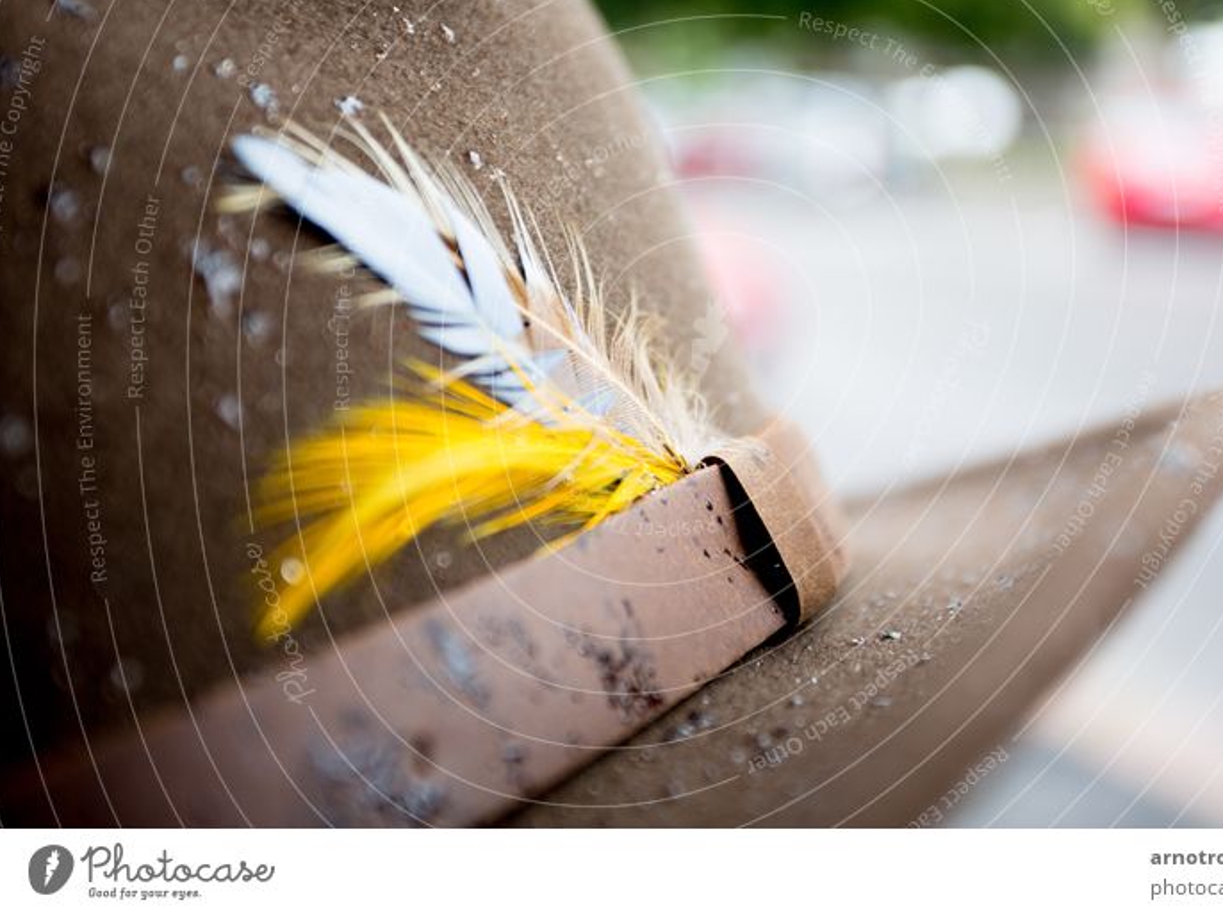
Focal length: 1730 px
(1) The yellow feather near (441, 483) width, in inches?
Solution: 0.9 inches
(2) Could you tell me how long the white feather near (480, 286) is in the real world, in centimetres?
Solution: 7.0 centimetres
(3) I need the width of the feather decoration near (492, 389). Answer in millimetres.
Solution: 53 millimetres
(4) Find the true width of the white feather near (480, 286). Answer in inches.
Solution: 0.8 inches
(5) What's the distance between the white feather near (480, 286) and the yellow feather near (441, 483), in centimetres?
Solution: 2.6 centimetres
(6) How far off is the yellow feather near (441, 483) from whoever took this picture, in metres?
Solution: 0.219 metres
